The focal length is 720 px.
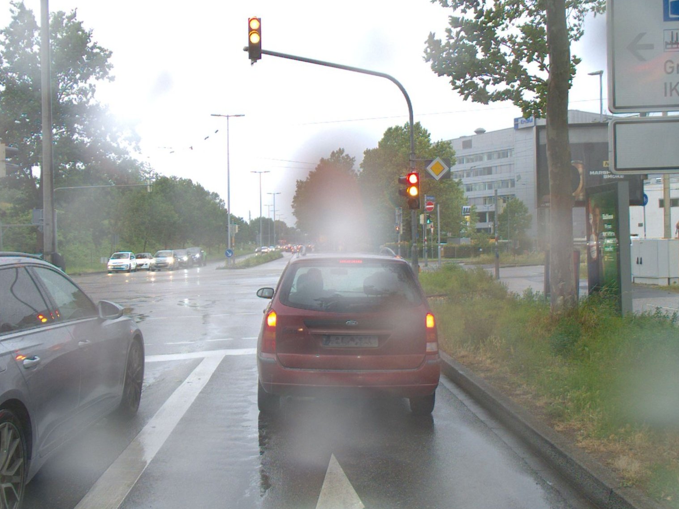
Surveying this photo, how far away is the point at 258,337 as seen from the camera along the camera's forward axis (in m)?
6.06

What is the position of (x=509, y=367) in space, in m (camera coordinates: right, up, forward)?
(1.97, -1.25, 8.45)

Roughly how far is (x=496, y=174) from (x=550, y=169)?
51cm

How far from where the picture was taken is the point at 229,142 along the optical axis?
5044cm

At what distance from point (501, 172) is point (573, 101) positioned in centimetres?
93

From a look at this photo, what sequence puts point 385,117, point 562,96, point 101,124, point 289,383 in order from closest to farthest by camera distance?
point 289,383 → point 562,96 → point 385,117 → point 101,124

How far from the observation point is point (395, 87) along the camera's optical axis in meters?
16.6

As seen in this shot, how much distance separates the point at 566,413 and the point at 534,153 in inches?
95.9

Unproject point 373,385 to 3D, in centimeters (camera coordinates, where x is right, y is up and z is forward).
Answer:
(28, -103, 602)

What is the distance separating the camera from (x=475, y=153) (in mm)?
7310

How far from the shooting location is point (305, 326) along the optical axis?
612 centimetres

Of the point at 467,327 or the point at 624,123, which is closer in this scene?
the point at 624,123

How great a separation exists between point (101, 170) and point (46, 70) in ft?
153

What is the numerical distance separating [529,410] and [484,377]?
4.91ft

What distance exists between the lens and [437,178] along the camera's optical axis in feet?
55.1

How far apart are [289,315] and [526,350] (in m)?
4.00

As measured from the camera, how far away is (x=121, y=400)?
590 cm

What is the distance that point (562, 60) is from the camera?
7004mm

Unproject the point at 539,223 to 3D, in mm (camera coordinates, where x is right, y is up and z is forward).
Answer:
(1952, 286, 7105)

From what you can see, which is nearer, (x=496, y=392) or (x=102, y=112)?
(x=496, y=392)

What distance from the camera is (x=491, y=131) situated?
722cm

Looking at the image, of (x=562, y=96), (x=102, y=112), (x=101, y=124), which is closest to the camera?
(x=562, y=96)

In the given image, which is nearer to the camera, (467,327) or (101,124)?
(467,327)
